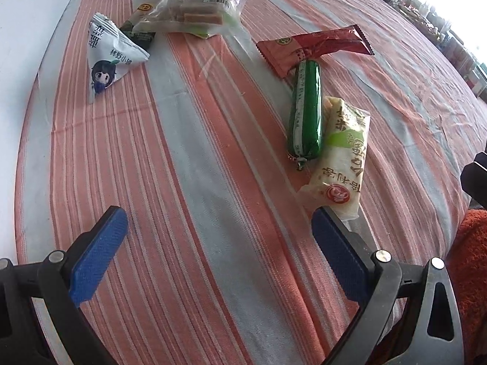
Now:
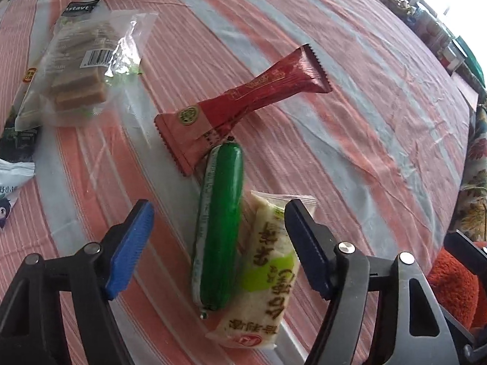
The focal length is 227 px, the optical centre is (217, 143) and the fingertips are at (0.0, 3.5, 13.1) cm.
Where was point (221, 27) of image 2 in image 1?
[293, 13]
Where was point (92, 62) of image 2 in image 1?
[212, 1]
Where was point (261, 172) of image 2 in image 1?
[329, 90]
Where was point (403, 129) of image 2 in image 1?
[428, 104]
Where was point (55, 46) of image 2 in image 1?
out of view
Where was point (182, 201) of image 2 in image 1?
[278, 92]
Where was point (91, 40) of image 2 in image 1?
out of view
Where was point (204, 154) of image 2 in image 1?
[294, 65]
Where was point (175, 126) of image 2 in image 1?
[274, 47]
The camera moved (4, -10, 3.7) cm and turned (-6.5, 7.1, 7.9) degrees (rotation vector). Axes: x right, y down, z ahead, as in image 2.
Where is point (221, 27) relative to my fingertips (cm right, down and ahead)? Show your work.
In image 1: (293, 13)
Lens distortion: too large to triangulate
Depth by eye ≈ 21.5 cm
Right of the camera ≈ 0.4 cm
Down from the camera ≈ -12.2 cm
From the fingertips = (right, down, depth) − fingertips = (0.4, -12.2, 21.5) − (0.0, 3.5, 13.1) = (0.4, -15.7, 8.4) cm
Would the fingertips close on that exact spot? no
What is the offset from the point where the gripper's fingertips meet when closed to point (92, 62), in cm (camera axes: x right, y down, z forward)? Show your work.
In image 1: (212, 1)
Lens distortion: too large to triangulate
Depth by eye ≈ 13.6 cm
Right of the camera ≈ -9.0 cm
Down from the camera ≈ -5.8 cm
From the fingertips = (right, down, depth) − fingertips = (-9.0, -5.8, 13.6) − (0.0, 3.5, 13.1) = (-9.0, -9.3, 0.5) cm
Would the fingertips close on that exact spot? no
